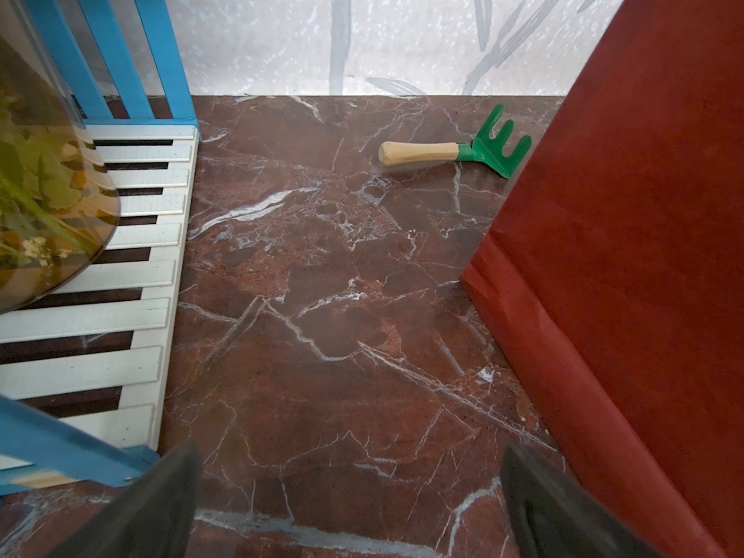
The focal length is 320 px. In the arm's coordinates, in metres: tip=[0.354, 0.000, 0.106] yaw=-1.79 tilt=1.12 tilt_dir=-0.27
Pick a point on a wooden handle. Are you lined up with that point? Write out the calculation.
Wooden handle: at (397, 154)
Where the gripper would land, going straight down: (332, 496)
Offset right in the image ≈ 0.055 m
Offset up in the image ≈ 0.268 m
Image right, in the arm's axes = (cos(yaw), sin(yaw)) = (cos(-1.79), sin(-1.79)) = (-0.217, -0.976)
Image up, in the arm's axes = (-sin(yaw), cos(yaw)) = (0.976, -0.217)
Move = offset right · image right + offset up · image up = 0.055 · (-0.217, -0.976) + 0.268 · (0.976, -0.217) = (0.250, -0.112) m
New position = tip + move = (0.354, 0.000) + (0.250, -0.112) = (0.604, -0.112) m
Length of the move = √(0.250² + (-0.112)²) = 0.274 m
Lined up (within 0.02 m)? 0.274 ≥ 0.02, so no
